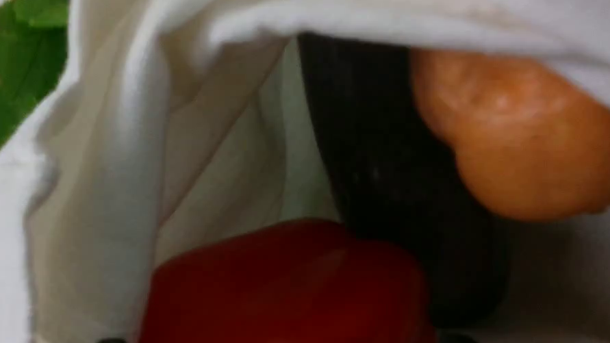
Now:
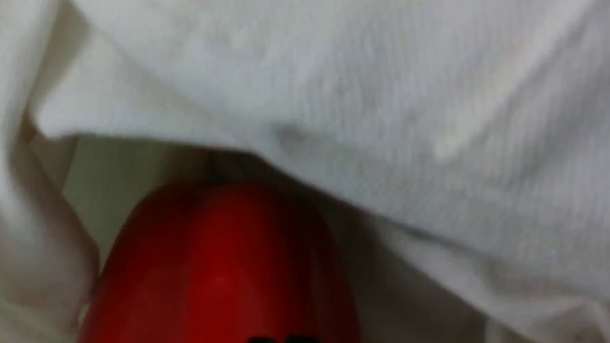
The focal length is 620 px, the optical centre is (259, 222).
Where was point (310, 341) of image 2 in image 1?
on the gripper
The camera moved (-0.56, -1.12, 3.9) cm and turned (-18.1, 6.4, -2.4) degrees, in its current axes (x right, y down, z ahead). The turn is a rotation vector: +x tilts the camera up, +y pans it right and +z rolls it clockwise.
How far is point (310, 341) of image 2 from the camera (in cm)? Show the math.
In image 1: it moves with the camera, so can't triangulate
Depth by eye ≈ 11.1 cm
